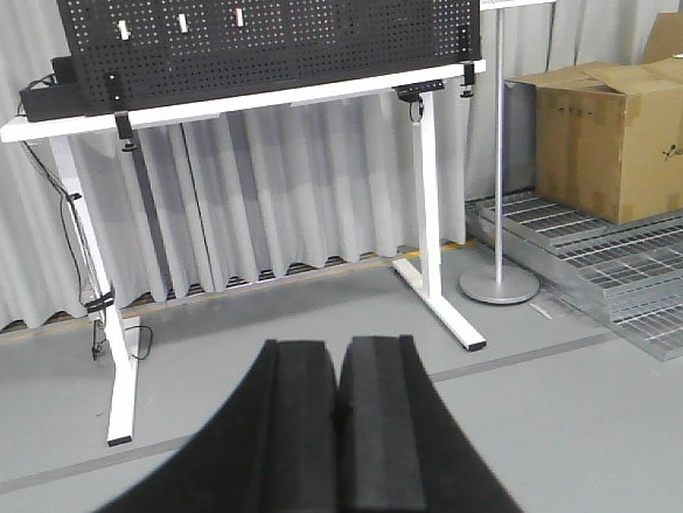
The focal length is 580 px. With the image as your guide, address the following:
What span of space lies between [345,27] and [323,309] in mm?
1030

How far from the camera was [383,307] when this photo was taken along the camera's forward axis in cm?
205.2

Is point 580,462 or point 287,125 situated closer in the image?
point 580,462

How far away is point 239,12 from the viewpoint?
1.295 m

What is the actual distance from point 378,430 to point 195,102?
1.352 m

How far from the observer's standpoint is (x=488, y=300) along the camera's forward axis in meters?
1.989

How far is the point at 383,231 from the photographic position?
2355 mm

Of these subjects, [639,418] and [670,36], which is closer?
[639,418]

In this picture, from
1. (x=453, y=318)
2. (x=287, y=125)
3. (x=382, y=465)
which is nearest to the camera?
(x=382, y=465)

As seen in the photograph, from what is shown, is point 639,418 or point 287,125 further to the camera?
point 287,125

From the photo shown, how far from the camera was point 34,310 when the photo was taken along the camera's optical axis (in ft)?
6.887

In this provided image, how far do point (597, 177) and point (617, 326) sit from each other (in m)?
0.548

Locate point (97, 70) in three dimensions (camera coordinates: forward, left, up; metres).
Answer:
(1.260, 0.539, 0.411)

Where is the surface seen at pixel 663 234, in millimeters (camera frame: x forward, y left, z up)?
(2042, -1129, 79)

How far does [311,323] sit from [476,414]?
0.690 meters

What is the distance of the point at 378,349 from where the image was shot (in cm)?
11.7

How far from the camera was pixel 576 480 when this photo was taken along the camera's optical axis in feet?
4.255

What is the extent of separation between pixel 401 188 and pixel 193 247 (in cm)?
85.7

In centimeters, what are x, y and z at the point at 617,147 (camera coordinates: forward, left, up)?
(190.7, -90.9, 35.9)

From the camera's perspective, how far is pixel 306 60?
4.507ft

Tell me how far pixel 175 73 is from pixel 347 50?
0.412 m

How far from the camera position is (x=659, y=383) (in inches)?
61.02

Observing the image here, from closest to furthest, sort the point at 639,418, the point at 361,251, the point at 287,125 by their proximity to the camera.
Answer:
1. the point at 639,418
2. the point at 287,125
3. the point at 361,251
